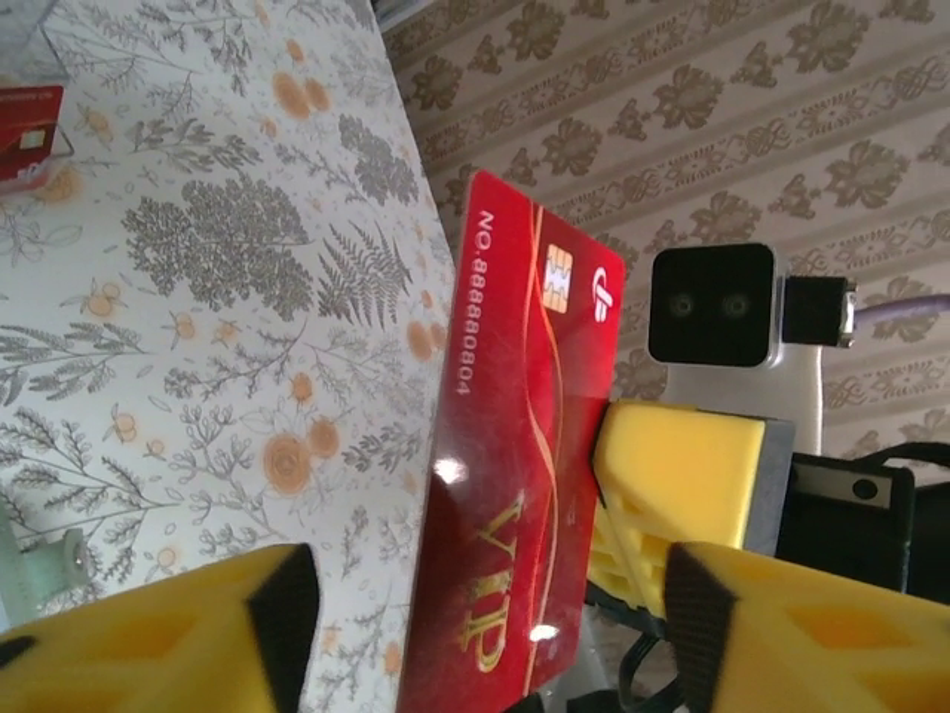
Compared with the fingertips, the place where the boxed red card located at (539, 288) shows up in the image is higher.
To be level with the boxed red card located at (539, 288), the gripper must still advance 24 mm.
